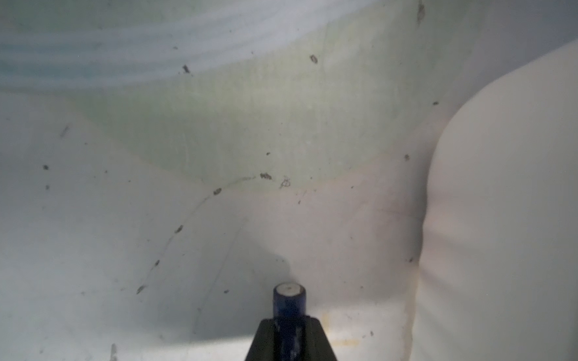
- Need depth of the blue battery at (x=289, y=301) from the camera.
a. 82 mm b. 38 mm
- a
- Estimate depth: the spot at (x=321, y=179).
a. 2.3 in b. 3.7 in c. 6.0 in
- b
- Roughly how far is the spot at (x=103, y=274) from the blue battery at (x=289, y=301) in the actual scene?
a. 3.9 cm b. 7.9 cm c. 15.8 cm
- b
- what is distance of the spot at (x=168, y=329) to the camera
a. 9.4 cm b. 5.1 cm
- a
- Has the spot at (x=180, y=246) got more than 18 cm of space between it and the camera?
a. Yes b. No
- b
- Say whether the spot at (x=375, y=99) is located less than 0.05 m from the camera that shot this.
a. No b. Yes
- a
